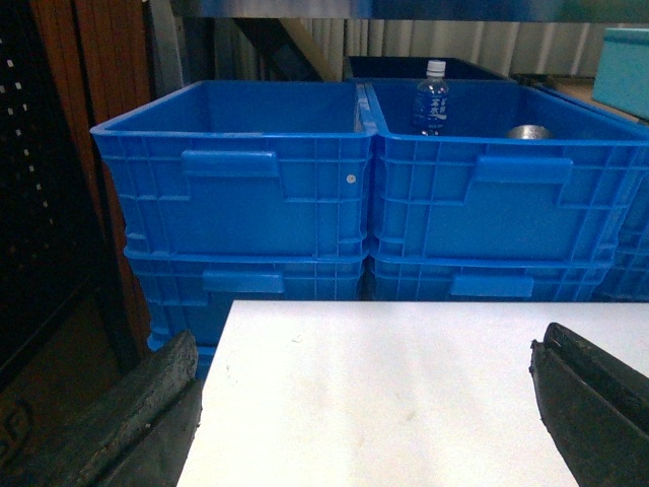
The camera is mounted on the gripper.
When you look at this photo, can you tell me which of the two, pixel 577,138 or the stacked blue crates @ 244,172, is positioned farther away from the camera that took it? Pixel 577,138.
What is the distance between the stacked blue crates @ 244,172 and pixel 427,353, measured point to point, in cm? About 27.9 centimeters.
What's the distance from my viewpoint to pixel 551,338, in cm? About 9.4 centimeters.
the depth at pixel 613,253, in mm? About 510 millimeters.
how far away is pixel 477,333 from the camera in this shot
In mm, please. About 478 millimeters.
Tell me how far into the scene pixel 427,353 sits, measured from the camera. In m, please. About 0.450 meters.
